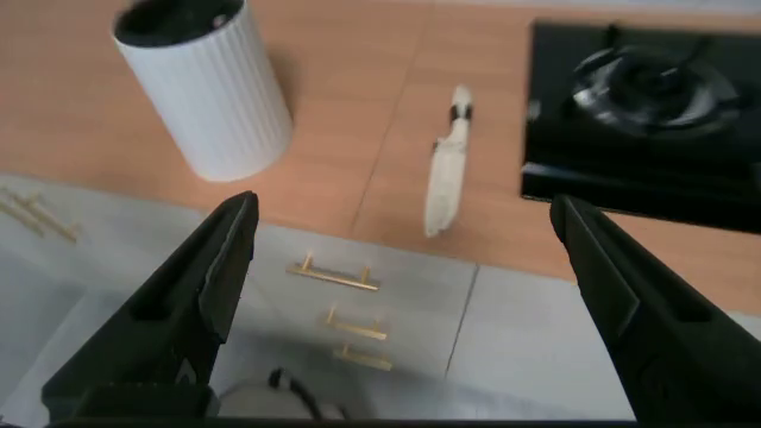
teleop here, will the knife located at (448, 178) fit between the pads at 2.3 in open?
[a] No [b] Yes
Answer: b
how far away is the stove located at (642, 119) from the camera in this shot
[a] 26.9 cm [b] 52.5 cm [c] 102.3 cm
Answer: b
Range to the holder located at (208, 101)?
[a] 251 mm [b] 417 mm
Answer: b
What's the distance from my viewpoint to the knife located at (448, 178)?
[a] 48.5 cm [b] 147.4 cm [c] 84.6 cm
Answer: a
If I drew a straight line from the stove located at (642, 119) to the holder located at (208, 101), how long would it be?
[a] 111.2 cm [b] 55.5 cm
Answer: b
